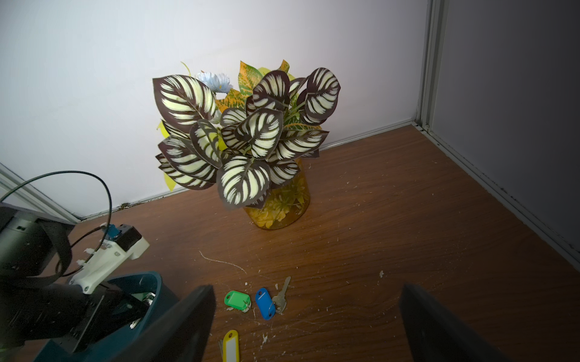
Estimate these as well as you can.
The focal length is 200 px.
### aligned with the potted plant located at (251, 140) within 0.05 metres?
Nope.

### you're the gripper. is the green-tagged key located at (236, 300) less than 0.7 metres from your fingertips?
Yep.

